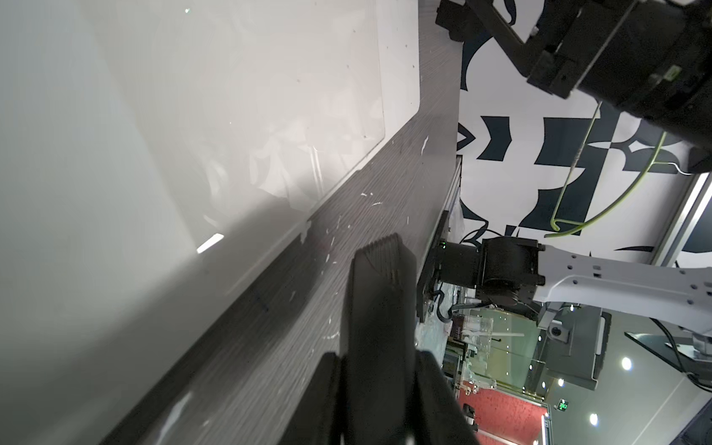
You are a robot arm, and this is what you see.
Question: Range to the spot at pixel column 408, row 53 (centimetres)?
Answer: 21.8 centimetres.

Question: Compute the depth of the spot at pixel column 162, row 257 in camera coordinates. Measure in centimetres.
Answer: 7.1 centimetres.

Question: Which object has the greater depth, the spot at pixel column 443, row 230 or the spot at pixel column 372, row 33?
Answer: The spot at pixel column 443, row 230.

